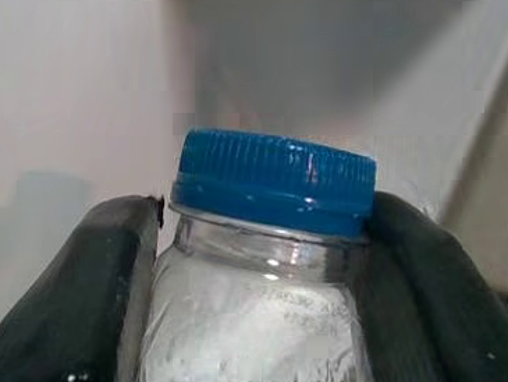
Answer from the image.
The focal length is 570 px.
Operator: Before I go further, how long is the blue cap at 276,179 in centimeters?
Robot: 3.0
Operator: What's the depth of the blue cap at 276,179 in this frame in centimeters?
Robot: 8.1
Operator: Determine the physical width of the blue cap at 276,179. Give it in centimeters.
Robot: 1.3
